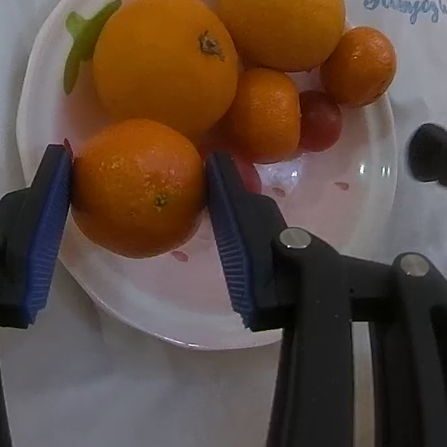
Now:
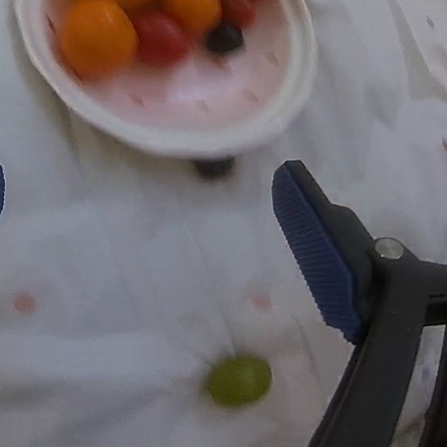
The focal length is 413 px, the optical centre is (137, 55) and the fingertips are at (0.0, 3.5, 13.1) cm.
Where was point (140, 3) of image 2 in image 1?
[203, 129]
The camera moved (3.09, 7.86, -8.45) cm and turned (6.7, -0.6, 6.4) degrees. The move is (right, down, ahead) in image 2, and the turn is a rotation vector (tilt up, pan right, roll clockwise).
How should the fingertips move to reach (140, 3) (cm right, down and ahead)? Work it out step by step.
Match in image 1: (203, 129)
Lens distortion: small
Without the rotation = (203, 129) rotated by (-6.7, 0.6, -6.4) degrees = (220, 172)
Shift in y = 172 - 3 = 169 px
Pixels from centre = 172 - 55 = 117 px
Depth = (focal length × move down - pixels from centre × move ahead) / shift = (413 × 7.86 - 117 × (-8.45)) / 169 = (3246.18 - (-988.65)) / 169 = 4234.83 / 169 = 25.1 cm
Right of the camera = (x - centre x) × depth / focal length = (140 - 137) × 25.1 / 413 = 0.2 cm
Down from the camera = (y - centre y) × depth / focal length = (3 - 55) × 25.1 / 413 = -3.2 cm
From the fingertips = (right, down, depth) - fingertips = (0.2, -3.2, 25.1) - (0.0, 3.5, 13.1) = (0.2, -6.7, 12.0) cm
Between the fingers? no
